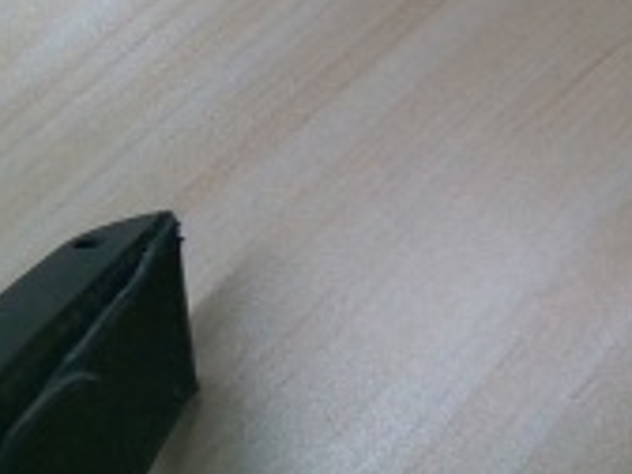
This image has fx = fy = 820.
Q1. Give me the depth of the surface at (551, 457). In centimetres, please.
A1. The depth is 11 centimetres.

Q2. what is distance between the surface at (607, 460) and the surface at (430, 299)
In centimetres, please.
A2. About 4 centimetres apart.

Q3. Guess how far the surface at (171, 54) is from the lens. In centimetres, please.
A3. Close to 15 centimetres.

Q4. Quick one: depth of the surface at (426, 321), in centimetres?
A4. It's roughly 12 centimetres from the lens.

Q5. What's the depth of the surface at (430, 299) in this frame, in centimetres?
A5. The camera is 13 centimetres from the surface at (430, 299).

Q6. The surface at (607, 460) and the surface at (88, 205): which is further from the camera?
A6. The surface at (88, 205), I'd say.

Q7. Between the surface at (122, 126) and the surface at (426, 321), how far is it, in centimetres?
A7. Somewhere around 6 centimetres.

Q8. What is the Euclidean distance between the surface at (171, 54) and the surface at (88, 205), in centimetres?
A8. About 3 centimetres apart.

